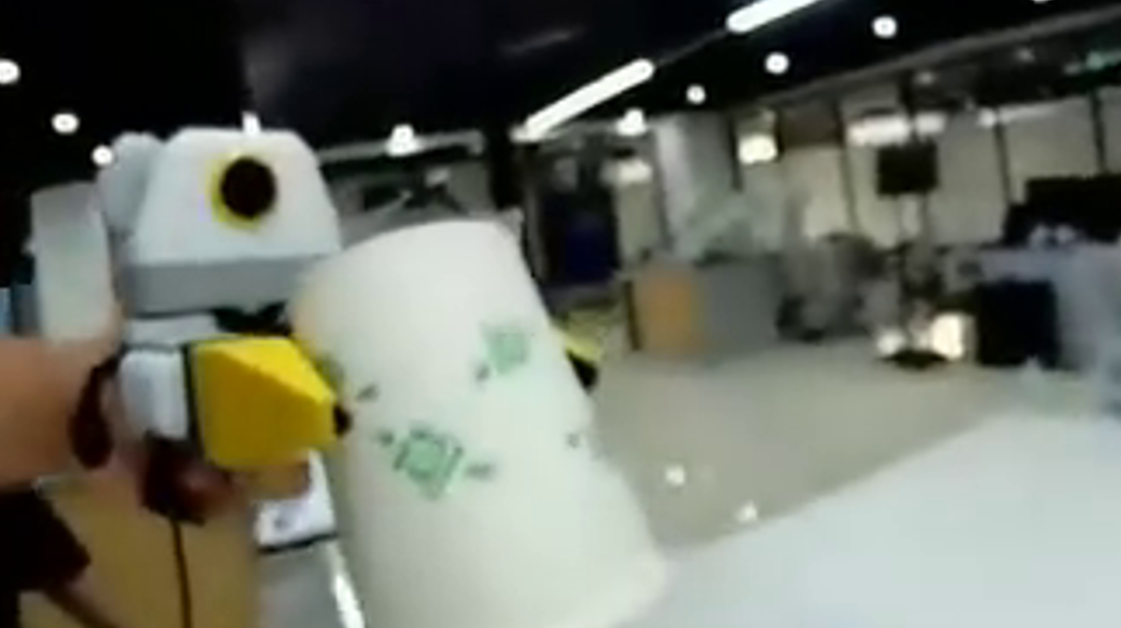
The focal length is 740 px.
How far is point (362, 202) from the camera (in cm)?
697.4
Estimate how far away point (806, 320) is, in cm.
573.7
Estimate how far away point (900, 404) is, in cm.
374.0
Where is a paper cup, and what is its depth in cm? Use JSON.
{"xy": [494, 539], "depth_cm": 12.8}
